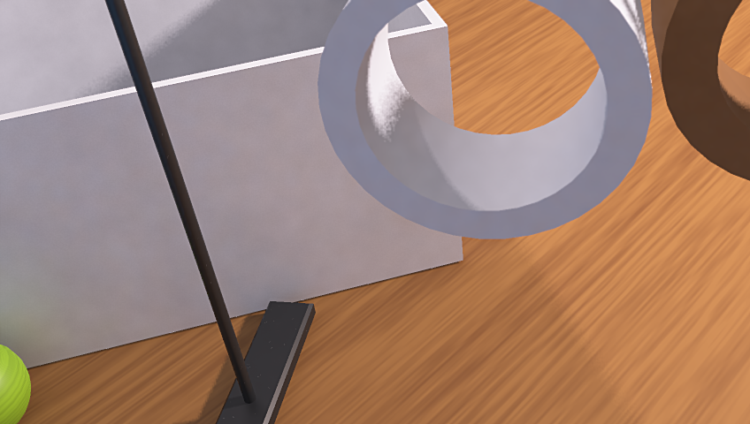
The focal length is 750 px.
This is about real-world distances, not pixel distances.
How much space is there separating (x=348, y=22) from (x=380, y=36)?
0.041 metres

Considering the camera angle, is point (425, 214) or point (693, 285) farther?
point (693, 285)

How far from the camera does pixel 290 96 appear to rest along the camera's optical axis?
1.360 feet

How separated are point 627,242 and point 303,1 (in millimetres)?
364

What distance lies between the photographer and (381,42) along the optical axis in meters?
0.263

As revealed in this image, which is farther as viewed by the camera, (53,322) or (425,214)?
(53,322)

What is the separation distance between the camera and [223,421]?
1.362 ft

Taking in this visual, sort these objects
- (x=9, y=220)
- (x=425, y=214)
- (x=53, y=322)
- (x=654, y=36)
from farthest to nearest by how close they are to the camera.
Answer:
1. (x=53, y=322)
2. (x=9, y=220)
3. (x=654, y=36)
4. (x=425, y=214)

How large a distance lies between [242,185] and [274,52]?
30.1 cm

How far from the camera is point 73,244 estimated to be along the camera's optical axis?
1.432 ft

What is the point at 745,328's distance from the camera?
43.9 centimetres

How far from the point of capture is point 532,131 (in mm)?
281

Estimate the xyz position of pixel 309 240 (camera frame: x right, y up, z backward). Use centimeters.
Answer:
(-4.1, -1.8, -47.4)

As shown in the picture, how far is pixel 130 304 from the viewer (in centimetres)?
47.0

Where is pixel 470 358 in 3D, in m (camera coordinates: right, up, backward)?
(0.057, -0.087, -0.446)

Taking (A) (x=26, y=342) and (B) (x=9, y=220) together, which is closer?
(B) (x=9, y=220)

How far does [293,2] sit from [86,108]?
0.332m

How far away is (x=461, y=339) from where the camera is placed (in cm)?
45.8

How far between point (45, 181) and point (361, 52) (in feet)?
0.844

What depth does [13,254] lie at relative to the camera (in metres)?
0.431

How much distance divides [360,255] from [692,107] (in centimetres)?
26.5

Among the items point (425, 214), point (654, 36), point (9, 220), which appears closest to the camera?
point (425, 214)

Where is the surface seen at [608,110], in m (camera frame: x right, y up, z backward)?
(0.068, 0.029, -0.218)
